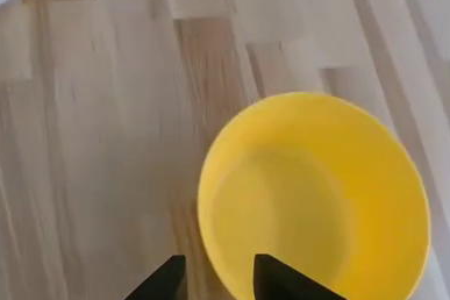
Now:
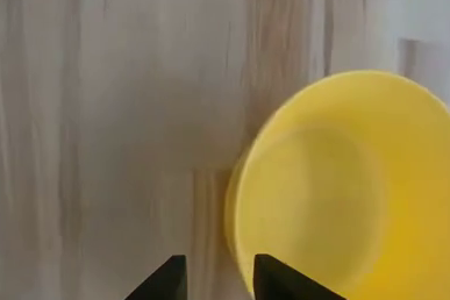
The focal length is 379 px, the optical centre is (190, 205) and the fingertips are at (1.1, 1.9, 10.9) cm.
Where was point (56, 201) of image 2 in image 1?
[58, 255]
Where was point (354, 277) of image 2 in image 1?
[334, 281]
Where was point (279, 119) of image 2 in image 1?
[224, 145]
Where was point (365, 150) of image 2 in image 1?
[315, 163]
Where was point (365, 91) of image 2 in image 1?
[290, 110]
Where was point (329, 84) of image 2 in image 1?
[258, 109]
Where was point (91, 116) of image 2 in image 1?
[76, 180]
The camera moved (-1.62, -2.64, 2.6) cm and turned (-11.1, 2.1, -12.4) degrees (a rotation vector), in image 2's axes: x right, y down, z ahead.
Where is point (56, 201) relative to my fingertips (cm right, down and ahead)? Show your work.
Same point in image 1: (58, 255)
Lens distortion: small
Corrected for the turn = (58, 255) rotated by (11.1, -2.1, 12.4) degrees = (42, 151)
Shift in y = 151 − 201 = -50 px
Pixels from centre = 151 − 205 = -54 px
Depth = (focal length × move down − pixels from centre × move ahead) / shift = (379 × (-2.64) − (-54) × 2.6) / (-50) = (-1000.56 − (-140.4)) / (-50) = -860.16 / (-50) = 17.2 cm
Right of the camera = (x − centre x) × depth / focal length = (56 − 190) × 17.2 / 379 = -6.1 cm
Down from the camera = (y − centre y) × depth / focal length = (201 − 205) × 17.2 / 379 = -0.2 cm
From the fingertips = (right, down, depth) − fingertips = (-6.1, -0.2, 17.2) − (1.1, 1.9, 10.9) = (-7.2, -2.1, 6.3) cm
Would the fingertips close on that exact spot? no
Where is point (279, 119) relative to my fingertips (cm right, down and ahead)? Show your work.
Same point in image 1: (224, 145)
Lens distortion: small
Corrected for the turn = (224, 145) rotated by (11.1, -2.1, 12.4) degrees = (232, 75)
Shift in x = 232 − 279 = -47 px
Pixels from centre = 232 − 190 = 42 px
Depth = (focal length × move right − pixels from centre × move ahead) / shift = (379 × (-1.62) − 42 × 2.6) / (-47) = (-613.98 − 109.2) / (-47) = -723.18 / (-47) = 15.4 cm
Right of the camera = (x − centre x) × depth / focal length = (279 − 190) × 15.4 / 379 = 3.6 cm
Down from the camera = (y − centre y) × depth / focal length = (119 − 205) × 15.4 / 379 = -3.5 cm
From the fingertips = (right, down, depth) − fingertips = (3.6, -3.5, 15.4) − (1.1, 1.9, 10.9) = (2.5, -5.4, 4.5) cm
Would the fingertips close on that exact spot? no
